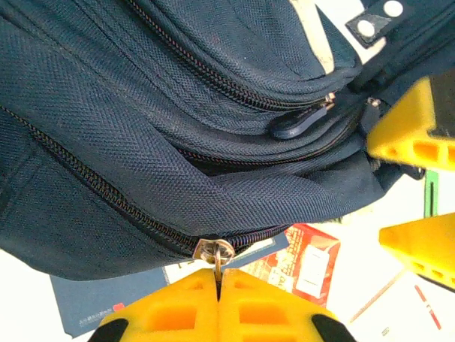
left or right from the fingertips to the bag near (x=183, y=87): Left.
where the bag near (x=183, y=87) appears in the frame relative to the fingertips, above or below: Above.
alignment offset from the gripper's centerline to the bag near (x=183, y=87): Left: 0.012 m; up: 0.057 m.
